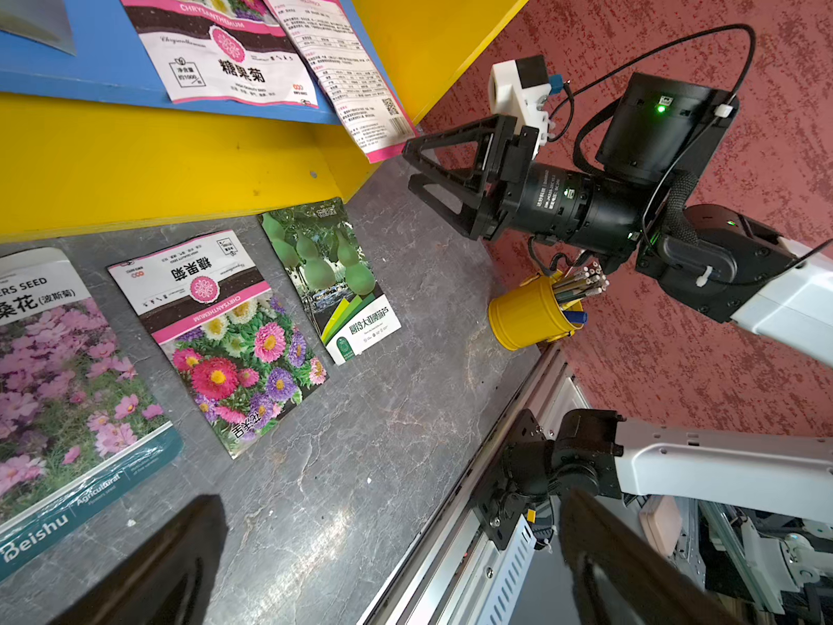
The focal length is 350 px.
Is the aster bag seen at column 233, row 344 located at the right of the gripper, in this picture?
Nope.
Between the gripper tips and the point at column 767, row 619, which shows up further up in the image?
The gripper tips.
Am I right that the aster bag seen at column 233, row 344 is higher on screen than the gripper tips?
Yep.
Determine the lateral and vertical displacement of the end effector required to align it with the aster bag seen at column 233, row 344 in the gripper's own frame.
Left 14.1 cm; down 8.0 cm.
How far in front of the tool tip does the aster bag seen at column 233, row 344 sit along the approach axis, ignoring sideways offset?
20.7 cm.
